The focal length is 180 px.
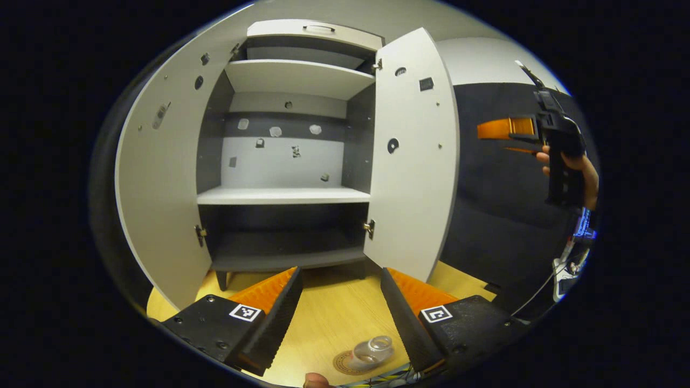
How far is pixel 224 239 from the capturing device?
1.510ft

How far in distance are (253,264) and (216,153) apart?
40.1 centimetres

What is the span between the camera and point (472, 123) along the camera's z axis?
2.794 feet

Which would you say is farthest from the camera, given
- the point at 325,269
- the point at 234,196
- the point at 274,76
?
the point at 325,269

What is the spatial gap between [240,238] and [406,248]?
0.51 m

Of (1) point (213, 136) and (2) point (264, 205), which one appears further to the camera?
(2) point (264, 205)

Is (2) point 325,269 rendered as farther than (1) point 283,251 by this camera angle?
Yes

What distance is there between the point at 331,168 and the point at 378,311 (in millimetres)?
614

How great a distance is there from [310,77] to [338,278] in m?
0.77

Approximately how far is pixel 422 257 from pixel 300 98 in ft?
2.37

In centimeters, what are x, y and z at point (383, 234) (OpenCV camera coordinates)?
(9.5, 10.4, 40.5)

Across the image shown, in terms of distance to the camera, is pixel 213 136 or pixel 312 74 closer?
pixel 213 136

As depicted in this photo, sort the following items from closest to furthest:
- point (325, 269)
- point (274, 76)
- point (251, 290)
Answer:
point (251, 290) < point (274, 76) < point (325, 269)

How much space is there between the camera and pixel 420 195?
303mm

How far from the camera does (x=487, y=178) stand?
2.922 feet

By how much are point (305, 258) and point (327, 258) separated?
0.194 ft

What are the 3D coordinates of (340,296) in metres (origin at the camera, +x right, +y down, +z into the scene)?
(-0.011, 0.334, 0.432)

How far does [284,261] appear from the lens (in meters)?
0.41

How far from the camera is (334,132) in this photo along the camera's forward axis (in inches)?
26.24

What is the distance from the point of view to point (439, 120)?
25.0 cm

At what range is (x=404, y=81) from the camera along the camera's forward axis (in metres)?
0.31

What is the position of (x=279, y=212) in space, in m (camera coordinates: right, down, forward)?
(-0.238, 0.062, 0.601)

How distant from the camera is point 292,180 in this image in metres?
0.65
